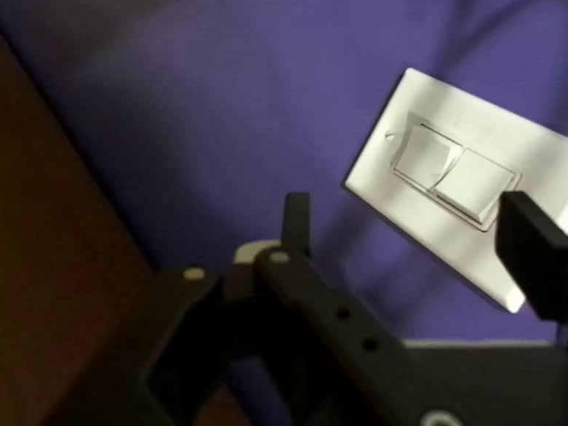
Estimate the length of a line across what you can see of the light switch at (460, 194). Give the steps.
Real size ~ 7.8 cm
Endpoints: (426, 248), (512, 113)
Size in the image = sqrt((512 - 426)**2 + (248 - 113)**2) = 160 px
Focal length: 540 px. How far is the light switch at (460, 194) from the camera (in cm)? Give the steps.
Depth = focal length * real size / size in the image = 540 * 7.8 / 160 = 26.3 cm
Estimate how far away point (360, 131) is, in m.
0.33
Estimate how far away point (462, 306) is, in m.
0.26
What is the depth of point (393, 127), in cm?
30.0
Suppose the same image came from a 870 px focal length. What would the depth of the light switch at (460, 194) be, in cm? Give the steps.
Depth = focal length * real size / size in the image = 870 * 7.8 / 160 = 42.4 cm
